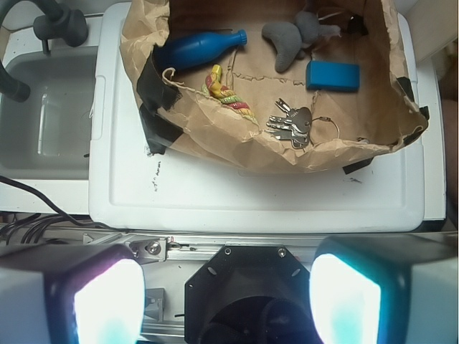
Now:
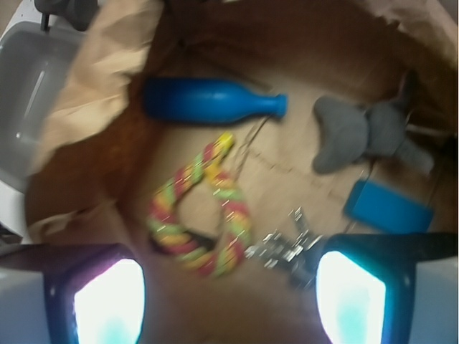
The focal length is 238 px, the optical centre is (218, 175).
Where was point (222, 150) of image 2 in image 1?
[217, 77]
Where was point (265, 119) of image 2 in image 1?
[235, 52]
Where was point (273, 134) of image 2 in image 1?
[244, 60]
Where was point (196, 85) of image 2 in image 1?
[186, 40]
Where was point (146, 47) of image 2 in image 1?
[169, 4]
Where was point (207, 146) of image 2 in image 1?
[206, 77]
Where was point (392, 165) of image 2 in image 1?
[322, 50]
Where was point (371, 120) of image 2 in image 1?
[297, 24]
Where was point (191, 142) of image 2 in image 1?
[193, 83]
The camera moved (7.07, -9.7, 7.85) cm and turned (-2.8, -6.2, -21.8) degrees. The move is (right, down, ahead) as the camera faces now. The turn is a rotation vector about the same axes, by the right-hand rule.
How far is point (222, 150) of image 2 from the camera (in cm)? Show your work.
In image 1: (217, 77)
Lens distortion: small
Corrected for the turn = (217, 77) rotated by (2.8, 6.2, 21.8) degrees = (283, 74)
Disparity in y = 74 − 150 = -76 px
Pixels from centre = 74 − 175 = -101 px
Depth = (focal length × move down − pixels from centre × move ahead) / disparity = (238 × (-9.7) − (-101) × 7.85) / (-76) = (-2308.6 − (-792.85)) / (-76) = -1515.75 / (-76) = 19.9 cm
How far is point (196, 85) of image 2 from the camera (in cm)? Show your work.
In image 1: (186, 40)
Lens distortion: small
Corrected for the turn = (186, 40) rotated by (2.8, 6.2, 21.8) degrees = (267, 27)
Disparity in x = 267 − 196 = 71 px
Pixels from centre = 267 − 218 = 49 px
Depth = (focal length × move right − pixels from centre × move ahead) / disparity = (238 × 7.07 − 49 × 7.85) / 71 = (1682.66 − 384.65) / 71 = 1298.01 / 71 = 18.3 cm
